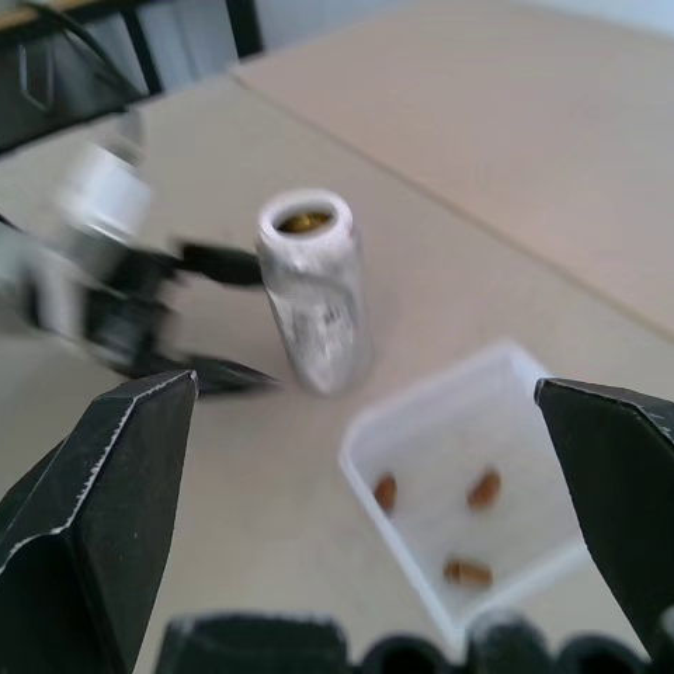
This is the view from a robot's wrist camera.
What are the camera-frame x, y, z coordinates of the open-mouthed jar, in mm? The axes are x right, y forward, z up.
(-4, 269, 24)
